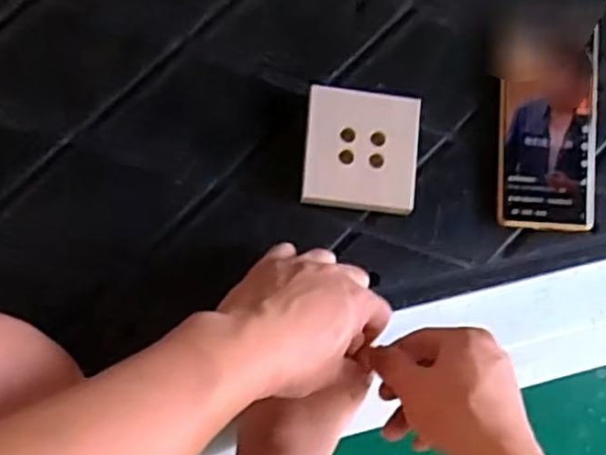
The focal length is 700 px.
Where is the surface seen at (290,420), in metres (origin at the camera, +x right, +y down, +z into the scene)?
(-0.009, 0.136, 0.480)

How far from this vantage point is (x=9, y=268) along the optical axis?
497 millimetres

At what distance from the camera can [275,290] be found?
0.426 metres

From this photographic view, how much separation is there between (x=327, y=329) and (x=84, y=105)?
0.246 m

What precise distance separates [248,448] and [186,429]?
0.185m

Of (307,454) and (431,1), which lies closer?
(307,454)

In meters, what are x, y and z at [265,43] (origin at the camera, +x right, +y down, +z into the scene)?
(-0.026, -0.131, 0.544)

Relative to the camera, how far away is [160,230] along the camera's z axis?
0.515 metres

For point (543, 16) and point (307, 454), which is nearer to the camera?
point (307, 454)

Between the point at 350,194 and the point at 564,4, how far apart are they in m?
0.218

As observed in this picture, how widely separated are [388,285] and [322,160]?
10.2 centimetres

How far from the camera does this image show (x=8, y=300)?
0.492 m

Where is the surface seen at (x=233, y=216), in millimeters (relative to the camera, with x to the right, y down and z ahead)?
(-49, -5, 520)

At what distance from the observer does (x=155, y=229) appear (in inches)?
20.27

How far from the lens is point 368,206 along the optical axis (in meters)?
0.517

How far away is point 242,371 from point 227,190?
19.2cm

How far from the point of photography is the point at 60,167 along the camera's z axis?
520 mm

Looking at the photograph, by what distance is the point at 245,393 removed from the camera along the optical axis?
0.365 metres

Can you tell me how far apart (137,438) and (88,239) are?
247 mm

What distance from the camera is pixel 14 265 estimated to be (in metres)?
0.499
